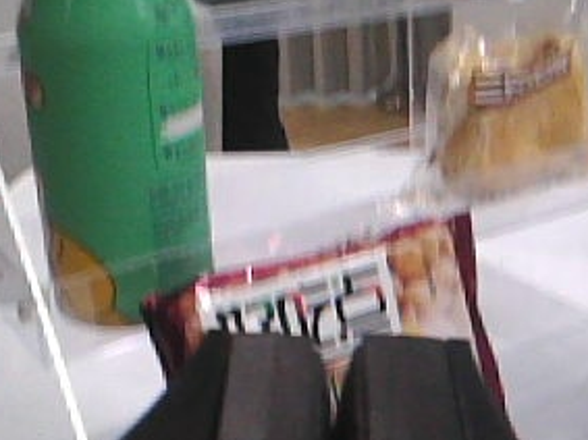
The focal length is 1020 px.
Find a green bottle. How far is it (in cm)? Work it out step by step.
Pixel: (113, 77)
Edges: (19, 41), (195, 24)
Apparent span = √((195 − 19)² + (41 − 24)²) = 177 px
True span ≈ 6.3 cm
Depth = focal length × true span ÷ apparent span = 1020 × 6.3 ÷ 177 = 36.3 cm
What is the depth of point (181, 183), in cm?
38.6
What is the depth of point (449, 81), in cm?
47.7
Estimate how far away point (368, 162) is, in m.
0.915
